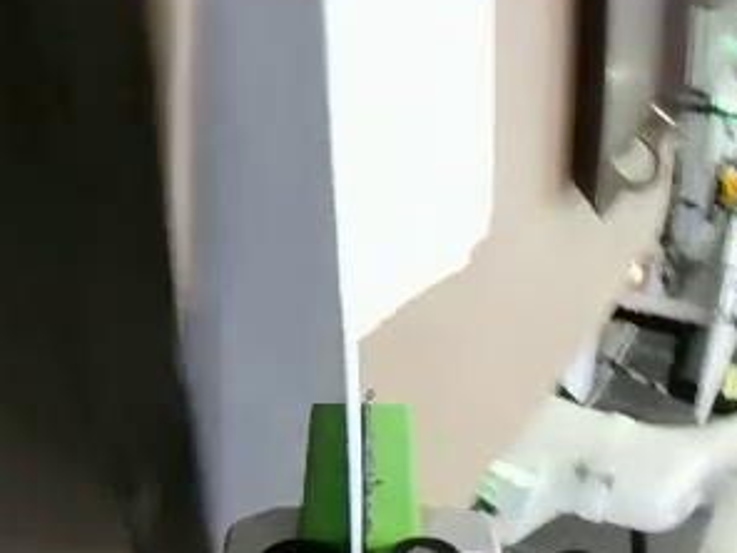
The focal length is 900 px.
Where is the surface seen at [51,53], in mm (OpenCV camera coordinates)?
(-85, -59, 224)

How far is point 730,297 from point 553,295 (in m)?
1.99

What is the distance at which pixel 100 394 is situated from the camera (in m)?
0.27

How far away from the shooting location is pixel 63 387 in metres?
0.26

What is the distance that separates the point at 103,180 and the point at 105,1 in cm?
5.2

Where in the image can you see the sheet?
(270,63)

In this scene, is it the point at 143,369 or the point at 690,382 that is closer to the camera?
the point at 143,369

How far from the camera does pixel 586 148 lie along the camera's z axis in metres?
0.64

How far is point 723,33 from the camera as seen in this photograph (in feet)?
7.39

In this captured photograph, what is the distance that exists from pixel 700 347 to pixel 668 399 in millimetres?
256

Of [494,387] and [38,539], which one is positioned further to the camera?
[494,387]

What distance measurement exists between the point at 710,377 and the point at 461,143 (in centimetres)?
226.5

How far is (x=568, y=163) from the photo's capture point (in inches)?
25.75

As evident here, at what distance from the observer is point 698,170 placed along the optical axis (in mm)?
2465

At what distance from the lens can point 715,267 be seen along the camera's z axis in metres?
2.56

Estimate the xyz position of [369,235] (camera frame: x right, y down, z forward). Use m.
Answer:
(0.001, -0.019, 0.411)

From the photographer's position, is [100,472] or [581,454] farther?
[581,454]

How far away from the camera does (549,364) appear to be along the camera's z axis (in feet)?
2.36
